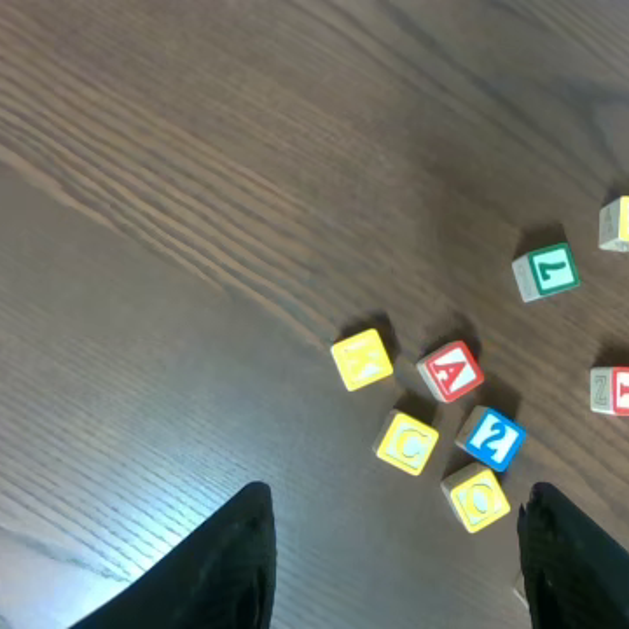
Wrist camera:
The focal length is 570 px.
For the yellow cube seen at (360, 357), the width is 3.0 cm.
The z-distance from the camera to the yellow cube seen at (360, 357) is 35.0 cm.
